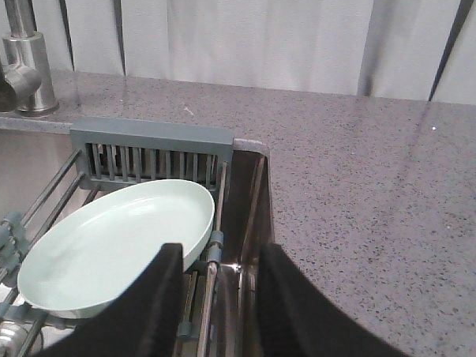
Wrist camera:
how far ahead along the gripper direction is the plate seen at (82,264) approximately 21.1 cm
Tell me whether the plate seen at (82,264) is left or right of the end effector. left
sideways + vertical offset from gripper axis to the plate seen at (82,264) 13.0 cm left, 13.8 cm down
